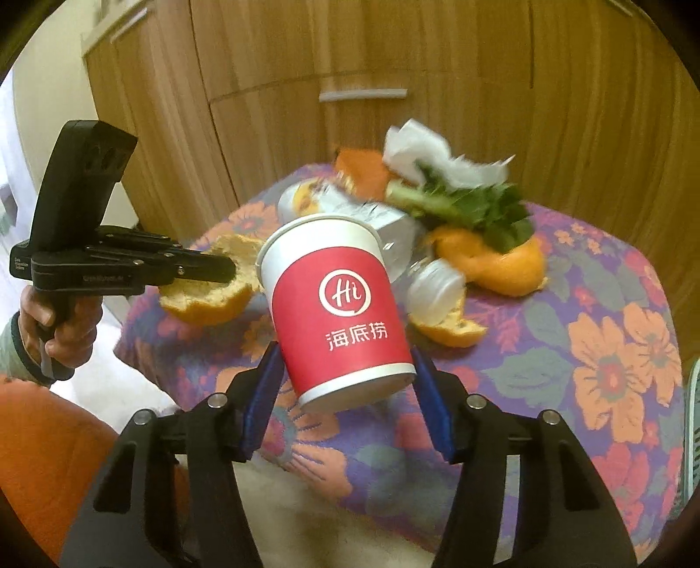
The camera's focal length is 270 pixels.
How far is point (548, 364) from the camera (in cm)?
14.9
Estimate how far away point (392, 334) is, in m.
0.102
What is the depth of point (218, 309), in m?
0.162
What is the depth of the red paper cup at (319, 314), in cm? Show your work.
Physical size ≈ 5.3 cm
Endpoints: (275, 327), (392, 294)
Size in the image = sqrt((392 - 275)^2 + (327 - 294)^2) = 122 px
Depth = focal length * physical size / size in the image = 270 * 5.3 / 122 = 11.7 cm
